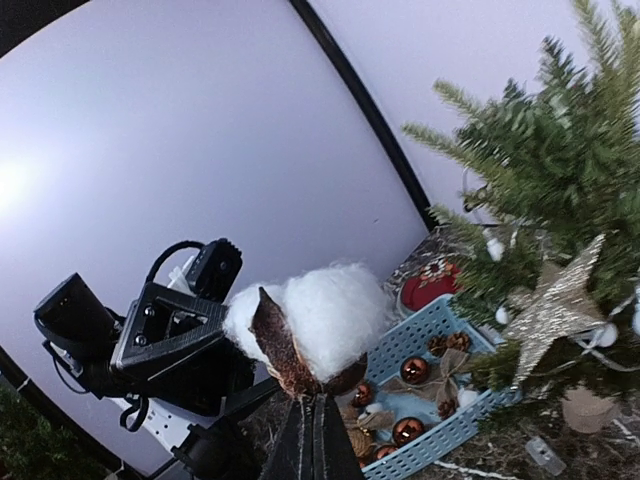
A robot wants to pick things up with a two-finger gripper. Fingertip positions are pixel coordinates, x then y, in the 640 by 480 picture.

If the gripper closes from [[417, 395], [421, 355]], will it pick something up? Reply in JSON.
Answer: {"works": false, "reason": "blocked"}

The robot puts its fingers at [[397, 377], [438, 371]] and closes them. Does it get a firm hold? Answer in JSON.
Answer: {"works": true}

